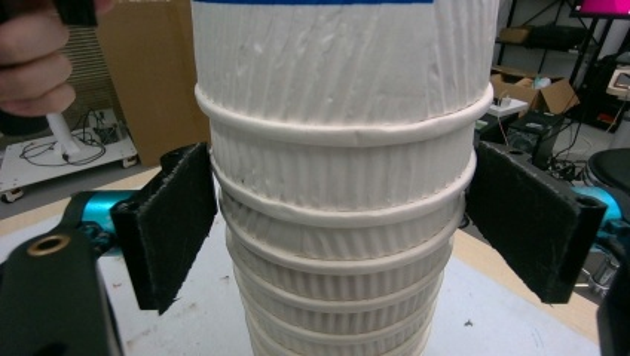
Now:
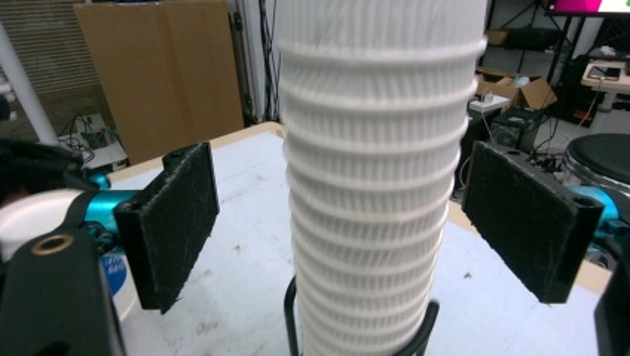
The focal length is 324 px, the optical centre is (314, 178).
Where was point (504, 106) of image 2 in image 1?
[522, 110]
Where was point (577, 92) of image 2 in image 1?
[601, 95]
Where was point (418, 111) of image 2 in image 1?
[379, 273]
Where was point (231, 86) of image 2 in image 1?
hidden
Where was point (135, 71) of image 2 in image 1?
[146, 68]
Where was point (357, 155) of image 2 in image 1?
[304, 310]
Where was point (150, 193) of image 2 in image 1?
on the gripper
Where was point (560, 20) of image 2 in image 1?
[587, 19]
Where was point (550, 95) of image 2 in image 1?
[573, 98]
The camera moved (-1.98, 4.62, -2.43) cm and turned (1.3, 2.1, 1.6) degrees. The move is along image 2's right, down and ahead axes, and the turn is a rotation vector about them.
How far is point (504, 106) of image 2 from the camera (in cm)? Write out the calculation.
In image 1: (522, 110)
Lens distortion: small
Corrected for the turn = (522, 110) rotated by (-1.3, -2.1, -1.6) degrees = (503, 114)
Shift in y = 114 - 106 = 8 px, too small to triangulate
Depth ≈ 170.5 cm
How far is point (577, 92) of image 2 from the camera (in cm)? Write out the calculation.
In image 1: (601, 95)
Lens distortion: small
Corrected for the turn = (601, 95) rotated by (-1.3, -2.1, -1.6) degrees = (577, 98)
Shift in y = 98 - 92 = 6 px, too small to triangulate
Depth ≈ 230.5 cm
